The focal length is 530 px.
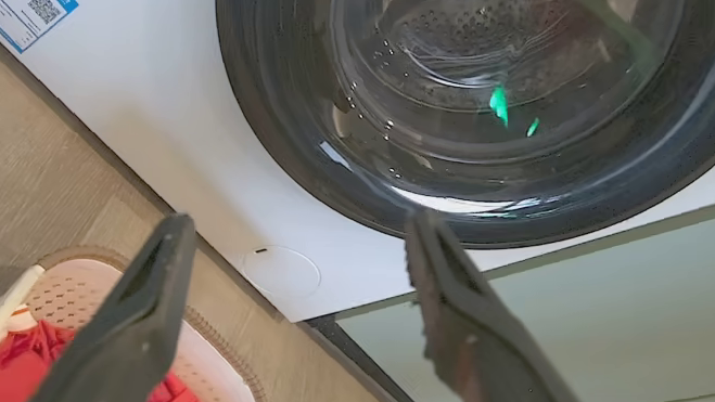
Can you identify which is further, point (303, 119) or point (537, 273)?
point (537, 273)

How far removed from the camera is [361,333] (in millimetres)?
846

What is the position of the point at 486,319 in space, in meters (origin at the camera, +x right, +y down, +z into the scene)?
(0.019, 0.017, 0.082)

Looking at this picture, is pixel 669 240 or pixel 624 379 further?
pixel 624 379

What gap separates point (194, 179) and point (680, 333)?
0.69 metres

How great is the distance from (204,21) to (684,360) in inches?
31.66

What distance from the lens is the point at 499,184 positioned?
552 mm

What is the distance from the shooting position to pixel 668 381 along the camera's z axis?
2.825 feet

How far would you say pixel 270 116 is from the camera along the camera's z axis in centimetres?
51.3

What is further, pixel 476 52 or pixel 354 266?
pixel 354 266

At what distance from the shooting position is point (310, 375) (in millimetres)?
869

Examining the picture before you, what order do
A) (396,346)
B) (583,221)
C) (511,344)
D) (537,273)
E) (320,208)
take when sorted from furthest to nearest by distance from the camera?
(396,346) > (537,273) > (320,208) > (583,221) > (511,344)

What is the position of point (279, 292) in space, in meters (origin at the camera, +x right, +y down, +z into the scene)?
(-0.114, 0.131, 0.776)

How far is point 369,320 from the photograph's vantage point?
0.82 metres

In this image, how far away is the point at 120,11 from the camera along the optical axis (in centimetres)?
49.0

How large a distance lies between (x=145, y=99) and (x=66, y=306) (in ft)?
0.76

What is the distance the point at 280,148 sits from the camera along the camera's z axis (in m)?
0.54

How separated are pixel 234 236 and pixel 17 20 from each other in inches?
14.08

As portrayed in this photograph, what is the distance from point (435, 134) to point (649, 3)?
0.22 metres

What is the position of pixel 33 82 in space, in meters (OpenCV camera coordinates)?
(-0.379, -0.138, 0.584)

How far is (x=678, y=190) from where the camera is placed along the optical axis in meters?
0.52

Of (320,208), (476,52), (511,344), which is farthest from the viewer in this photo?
(320,208)

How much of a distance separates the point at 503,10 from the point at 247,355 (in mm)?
557
